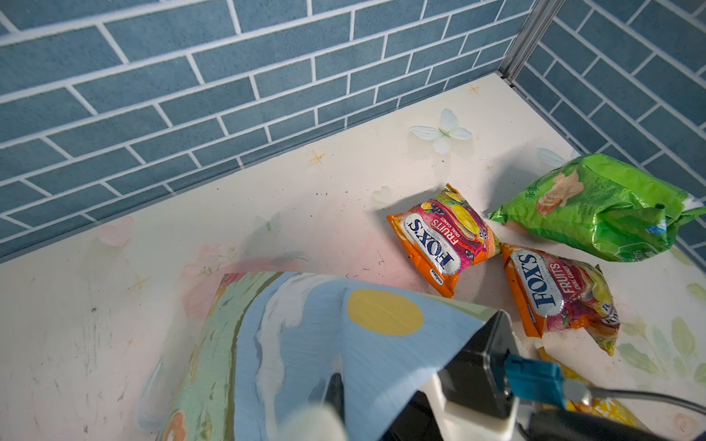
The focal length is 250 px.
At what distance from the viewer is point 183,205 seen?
0.406m

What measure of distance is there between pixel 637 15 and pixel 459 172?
350mm

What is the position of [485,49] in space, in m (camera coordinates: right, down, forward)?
(0.299, -0.377, 0.521)

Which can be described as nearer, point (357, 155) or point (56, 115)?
point (56, 115)

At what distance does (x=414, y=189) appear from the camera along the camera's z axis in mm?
434

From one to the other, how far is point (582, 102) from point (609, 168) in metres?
0.301

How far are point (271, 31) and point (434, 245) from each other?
33.3 centimetres

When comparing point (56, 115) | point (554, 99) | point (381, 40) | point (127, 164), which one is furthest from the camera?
point (554, 99)

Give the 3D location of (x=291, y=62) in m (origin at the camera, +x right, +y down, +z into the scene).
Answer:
(-0.074, -0.238, 0.352)

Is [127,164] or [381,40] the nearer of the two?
[127,164]

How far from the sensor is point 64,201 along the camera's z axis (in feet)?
1.189

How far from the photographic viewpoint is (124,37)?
0.255 metres

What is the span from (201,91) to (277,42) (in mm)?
117

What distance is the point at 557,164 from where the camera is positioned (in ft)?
1.536

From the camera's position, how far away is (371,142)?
1.544ft

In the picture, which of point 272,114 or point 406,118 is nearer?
point 272,114

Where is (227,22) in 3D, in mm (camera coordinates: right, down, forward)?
(-132, -233, 283)

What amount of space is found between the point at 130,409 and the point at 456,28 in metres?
0.730

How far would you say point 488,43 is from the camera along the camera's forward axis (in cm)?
51.2

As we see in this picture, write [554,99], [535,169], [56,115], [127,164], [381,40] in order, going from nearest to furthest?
[56,115] < [127,164] < [381,40] < [535,169] < [554,99]

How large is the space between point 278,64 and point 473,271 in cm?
40.2

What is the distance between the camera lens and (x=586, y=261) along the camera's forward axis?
396 millimetres

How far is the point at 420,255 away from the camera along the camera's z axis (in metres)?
0.347
